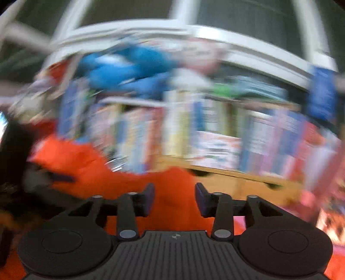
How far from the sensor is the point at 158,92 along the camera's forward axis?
482mm

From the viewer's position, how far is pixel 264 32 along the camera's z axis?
0.598 meters

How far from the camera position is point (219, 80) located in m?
0.540

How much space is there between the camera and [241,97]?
479mm

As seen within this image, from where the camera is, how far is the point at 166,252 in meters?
0.045

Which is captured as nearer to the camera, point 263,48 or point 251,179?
point 251,179

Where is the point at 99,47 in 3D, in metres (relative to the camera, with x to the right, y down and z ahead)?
(-0.375, -0.494, 0.613)

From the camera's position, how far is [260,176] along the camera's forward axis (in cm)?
43.4

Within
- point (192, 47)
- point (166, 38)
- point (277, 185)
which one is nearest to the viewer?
point (277, 185)

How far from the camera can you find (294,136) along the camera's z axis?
42.7 centimetres

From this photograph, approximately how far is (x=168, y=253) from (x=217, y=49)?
1.989 ft

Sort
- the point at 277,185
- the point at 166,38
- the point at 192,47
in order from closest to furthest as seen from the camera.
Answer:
the point at 277,185
the point at 192,47
the point at 166,38

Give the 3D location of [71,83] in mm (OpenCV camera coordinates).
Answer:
(-358, -218, 433)

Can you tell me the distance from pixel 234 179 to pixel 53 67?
0.764 meters

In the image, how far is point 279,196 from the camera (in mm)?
406

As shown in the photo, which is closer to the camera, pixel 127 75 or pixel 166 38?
pixel 127 75

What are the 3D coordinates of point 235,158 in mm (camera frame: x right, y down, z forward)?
(166, 29, 428)

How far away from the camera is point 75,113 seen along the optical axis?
45.5cm

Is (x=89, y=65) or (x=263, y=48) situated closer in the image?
(x=89, y=65)

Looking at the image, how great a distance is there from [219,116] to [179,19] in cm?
47.3

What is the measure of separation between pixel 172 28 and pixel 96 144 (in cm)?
55.0

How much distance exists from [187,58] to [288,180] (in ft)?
1.762

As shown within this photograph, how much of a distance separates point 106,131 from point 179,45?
0.446 m
